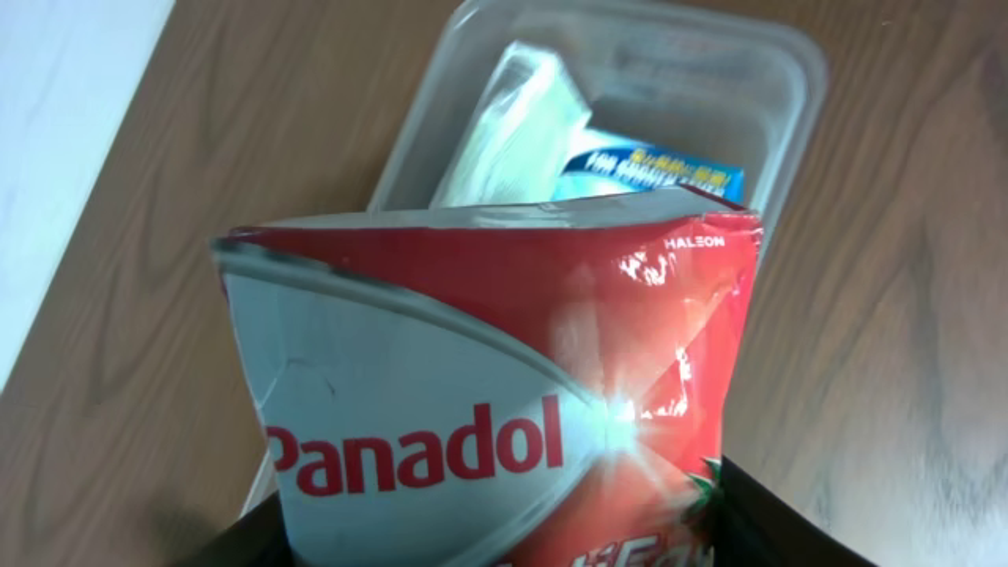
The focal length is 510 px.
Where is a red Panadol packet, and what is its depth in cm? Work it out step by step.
Position in the image: (489, 347)
Opposite edges: (258, 409), (729, 373)
Size in pixels = √((729 - 258)² + (409 - 373)²) = 472 px
True size ≈ 5.9 cm
Distance = focal length · true size / size in pixels = 510 · 5.9 / 472 = 6.4 cm
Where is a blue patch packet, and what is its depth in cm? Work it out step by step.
Position in the image: (618, 166)
Opposite edges: (568, 165), (740, 168)
Size in pixels = √((740 - 568)² + (168 - 165)²) = 172 px
True size ≈ 7.2 cm
Distance = focal length · true size / size in pixels = 510 · 7.2 / 172 = 21.3 cm
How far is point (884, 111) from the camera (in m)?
0.229
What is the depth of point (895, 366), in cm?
21.1
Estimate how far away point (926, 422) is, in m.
0.204
